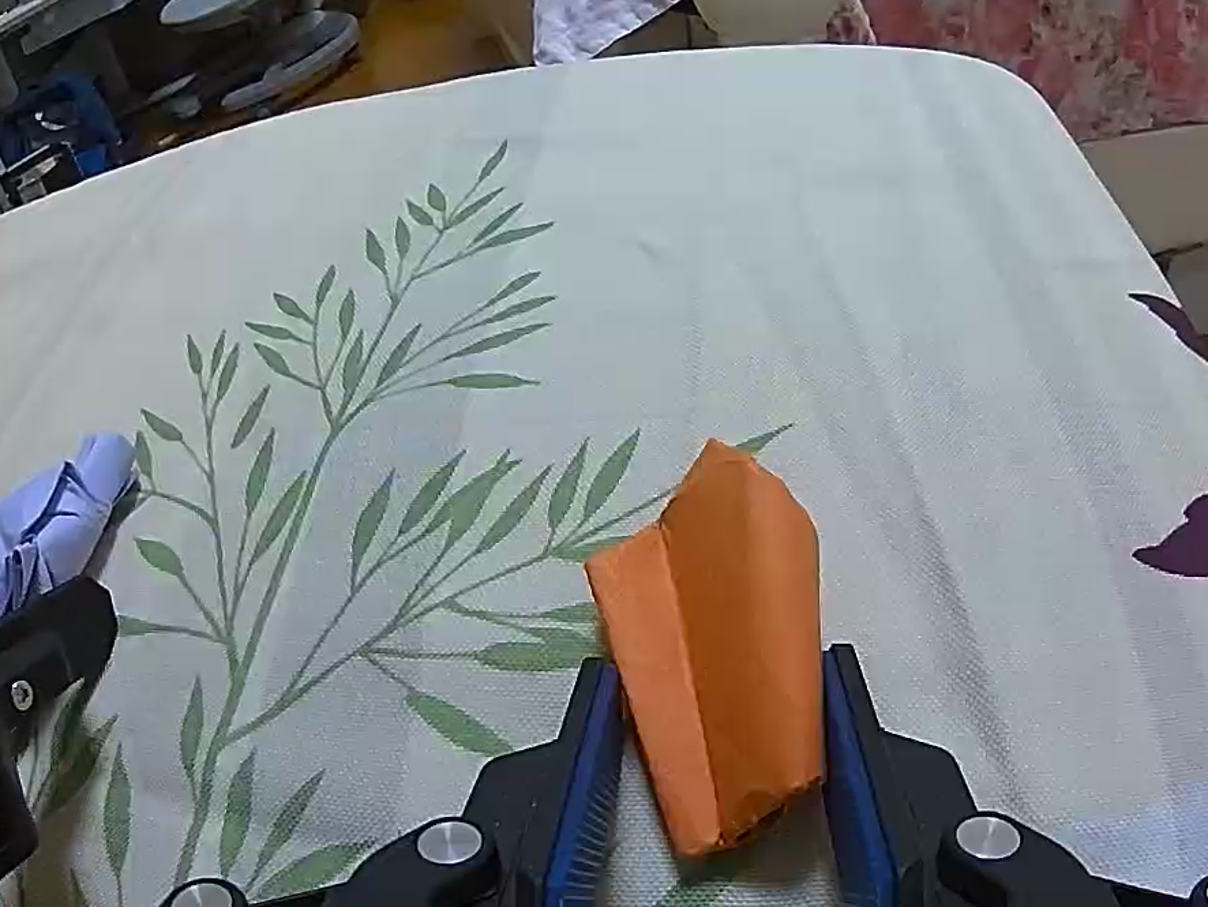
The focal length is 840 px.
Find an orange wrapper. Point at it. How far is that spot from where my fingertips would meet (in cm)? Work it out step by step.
Where the fingertips would meet: pixel (721, 708), depth: about 12.9 cm
Orange wrapper: pixel (706, 603), depth: about 11.2 cm
Forward = object depth - fingertip depth = 11.2 - 12.9 = -1.7 cm
Right of the fingertips: about -0.2 cm
Down from the fingertips: about -2.0 cm
Total distance = sqrt(forward^2 + right^2 + down^2) = sqrt((-1.7)^2 + (-0.2)^2 + (-2.0)^2) = 2.6 cm
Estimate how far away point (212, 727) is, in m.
0.124
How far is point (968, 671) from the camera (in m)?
0.127
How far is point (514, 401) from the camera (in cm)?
17.0
